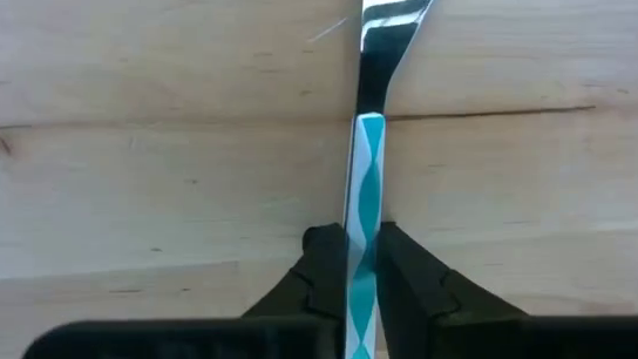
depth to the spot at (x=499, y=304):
0.062 metres
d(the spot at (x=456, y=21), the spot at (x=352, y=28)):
0.024 metres
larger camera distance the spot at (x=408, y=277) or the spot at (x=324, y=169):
The spot at (x=324, y=169)
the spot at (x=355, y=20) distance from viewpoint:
0.085 metres
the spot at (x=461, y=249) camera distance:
0.105 metres
